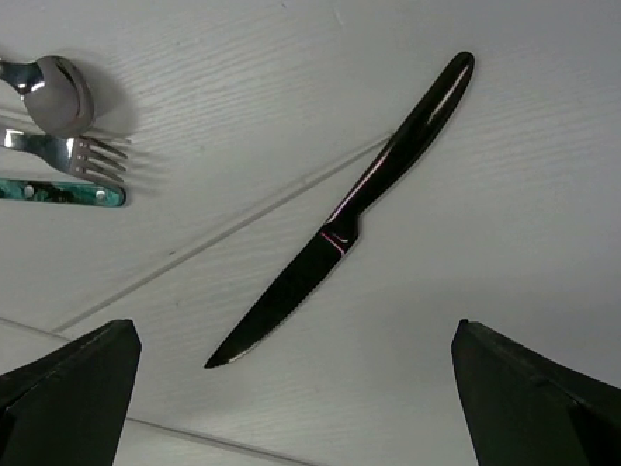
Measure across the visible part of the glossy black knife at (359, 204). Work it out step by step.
True size ≈ 19.9 cm
Edge pixels: (235, 358), (474, 64)
Size in pixels = √((474 - 235)² + (358 - 64)²) = 379 px
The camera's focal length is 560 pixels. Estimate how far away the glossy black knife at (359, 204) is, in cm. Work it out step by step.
Depth = focal length × true size / size in pixels = 560 × 19.9 / 379 = 29.4 cm
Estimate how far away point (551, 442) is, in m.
0.09
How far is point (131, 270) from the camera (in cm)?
32.2
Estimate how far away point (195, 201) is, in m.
0.31
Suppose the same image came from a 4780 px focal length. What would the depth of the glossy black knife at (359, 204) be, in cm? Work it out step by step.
Depth = focal length × true size / size in pixels = 4780 × 19.9 / 379 = 251.0 cm
